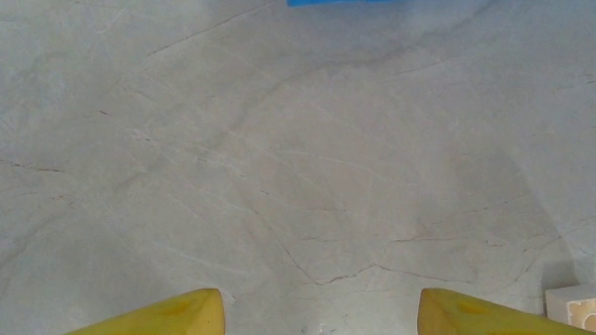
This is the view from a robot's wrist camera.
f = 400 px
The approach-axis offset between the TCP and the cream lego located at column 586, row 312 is 0.091 meters.
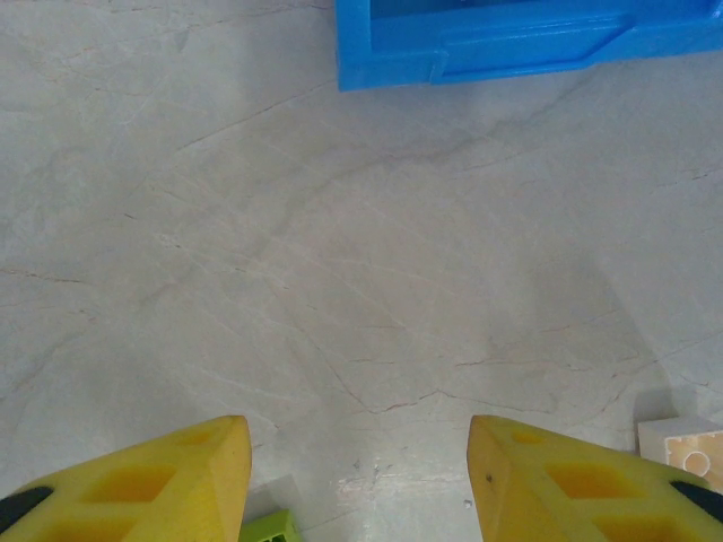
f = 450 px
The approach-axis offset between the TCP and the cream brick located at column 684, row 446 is 0.083 meters.
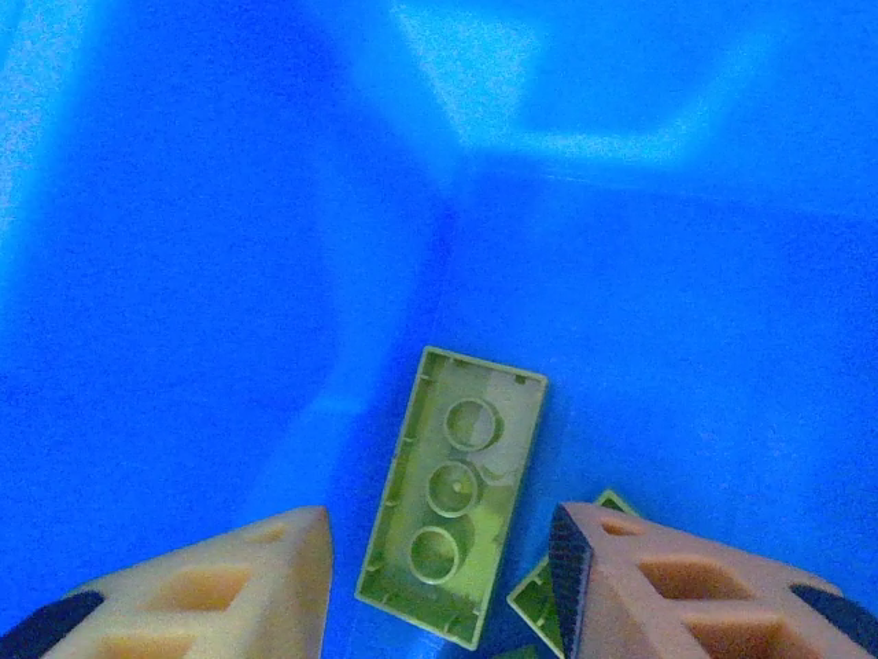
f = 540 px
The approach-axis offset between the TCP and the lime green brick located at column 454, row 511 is 0.031 meters.
